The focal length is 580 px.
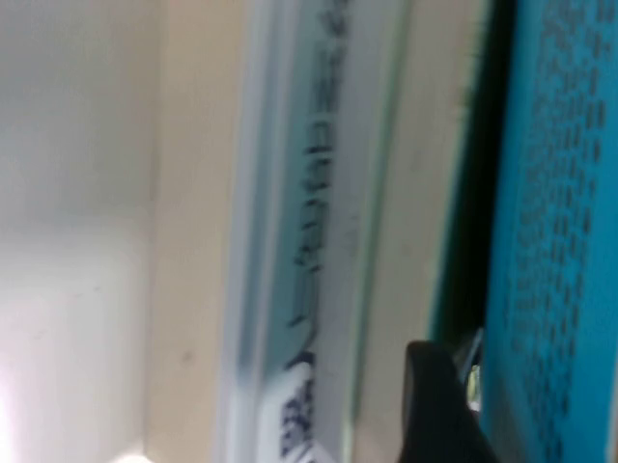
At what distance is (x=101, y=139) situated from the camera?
0.484 ft

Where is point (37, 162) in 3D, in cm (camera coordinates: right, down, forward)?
(-6.0, -1.7, 13.2)

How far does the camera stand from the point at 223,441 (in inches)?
6.11

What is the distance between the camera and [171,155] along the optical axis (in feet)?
0.52

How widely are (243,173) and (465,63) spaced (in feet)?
0.19

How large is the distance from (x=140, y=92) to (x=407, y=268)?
0.279 feet

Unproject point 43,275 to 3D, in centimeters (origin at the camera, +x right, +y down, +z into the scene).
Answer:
(-6.2, 0.9, 13.9)

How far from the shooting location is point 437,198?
0.15 metres

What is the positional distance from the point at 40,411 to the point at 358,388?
0.09 metres

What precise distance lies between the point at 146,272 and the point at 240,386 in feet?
0.15

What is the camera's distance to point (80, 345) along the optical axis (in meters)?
0.15

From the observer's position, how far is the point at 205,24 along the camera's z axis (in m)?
0.14

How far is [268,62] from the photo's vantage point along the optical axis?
136mm

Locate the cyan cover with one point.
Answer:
(550, 192)

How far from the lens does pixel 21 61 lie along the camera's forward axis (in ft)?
0.41
